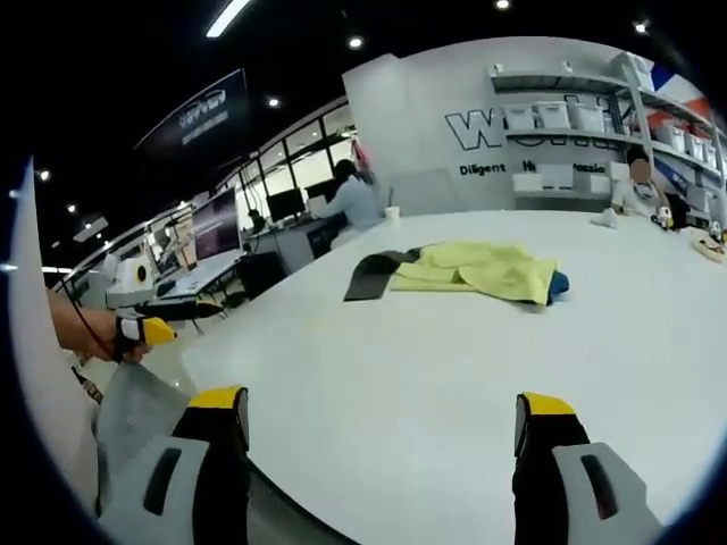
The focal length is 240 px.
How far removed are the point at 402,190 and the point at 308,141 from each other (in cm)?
330.4

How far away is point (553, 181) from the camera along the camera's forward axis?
1625 millimetres

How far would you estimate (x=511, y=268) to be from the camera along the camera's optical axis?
0.389 metres

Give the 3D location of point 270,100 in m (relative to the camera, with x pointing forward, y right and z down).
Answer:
(2.189, -1.391, -2.399)

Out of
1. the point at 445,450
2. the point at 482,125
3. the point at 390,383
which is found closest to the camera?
the point at 445,450

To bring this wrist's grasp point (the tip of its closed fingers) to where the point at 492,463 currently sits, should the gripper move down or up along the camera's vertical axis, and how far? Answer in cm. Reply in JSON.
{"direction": "down", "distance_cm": 10.6}

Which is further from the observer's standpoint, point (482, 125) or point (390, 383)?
point (482, 125)

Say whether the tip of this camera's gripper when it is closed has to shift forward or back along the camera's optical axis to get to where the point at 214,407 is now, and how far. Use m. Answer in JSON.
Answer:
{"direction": "back", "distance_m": 0.061}

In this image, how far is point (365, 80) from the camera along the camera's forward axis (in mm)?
2075

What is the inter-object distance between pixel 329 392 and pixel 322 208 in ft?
7.155

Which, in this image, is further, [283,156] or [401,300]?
[283,156]

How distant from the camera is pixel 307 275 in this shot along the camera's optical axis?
0.751 meters

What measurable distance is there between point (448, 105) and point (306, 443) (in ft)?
9.657

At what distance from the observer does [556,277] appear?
1.098 feet

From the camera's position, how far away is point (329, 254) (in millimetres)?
904

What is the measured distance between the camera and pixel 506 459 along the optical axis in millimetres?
154

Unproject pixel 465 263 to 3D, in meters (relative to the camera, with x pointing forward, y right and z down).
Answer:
(0.504, 0.190, -0.048)

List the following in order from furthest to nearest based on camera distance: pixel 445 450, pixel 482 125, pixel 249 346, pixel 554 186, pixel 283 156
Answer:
pixel 283 156, pixel 482 125, pixel 554 186, pixel 249 346, pixel 445 450

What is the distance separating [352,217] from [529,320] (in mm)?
2085

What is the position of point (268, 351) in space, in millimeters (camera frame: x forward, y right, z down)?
(407, -205, 123)

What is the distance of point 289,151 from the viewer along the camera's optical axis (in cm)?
382.2

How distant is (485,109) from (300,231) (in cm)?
237.5

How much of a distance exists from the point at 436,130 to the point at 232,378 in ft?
9.245

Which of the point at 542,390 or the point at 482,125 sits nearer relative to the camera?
the point at 542,390

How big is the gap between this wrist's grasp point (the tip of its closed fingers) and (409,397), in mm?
151

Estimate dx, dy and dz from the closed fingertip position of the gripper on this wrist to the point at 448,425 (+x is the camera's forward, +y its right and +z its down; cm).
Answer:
(8.3, 6.0, 8.8)

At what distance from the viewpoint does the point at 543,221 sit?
0.725 metres
